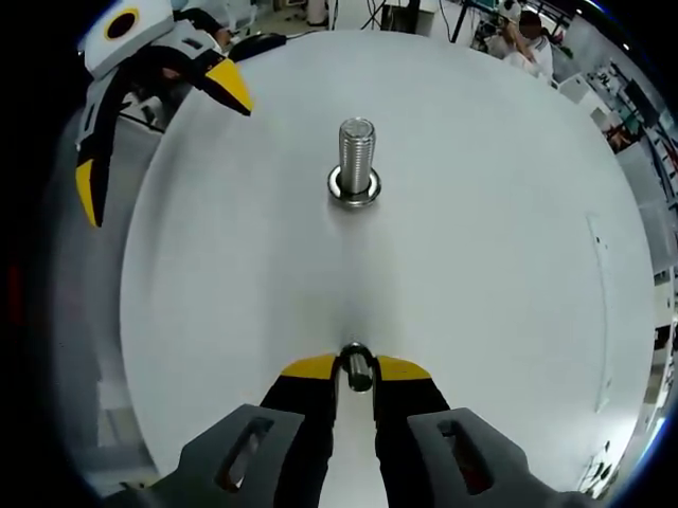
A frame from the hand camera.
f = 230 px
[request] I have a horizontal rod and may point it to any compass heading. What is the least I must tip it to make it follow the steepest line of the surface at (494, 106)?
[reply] 0 degrees
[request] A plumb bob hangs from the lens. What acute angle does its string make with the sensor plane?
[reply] 74 degrees
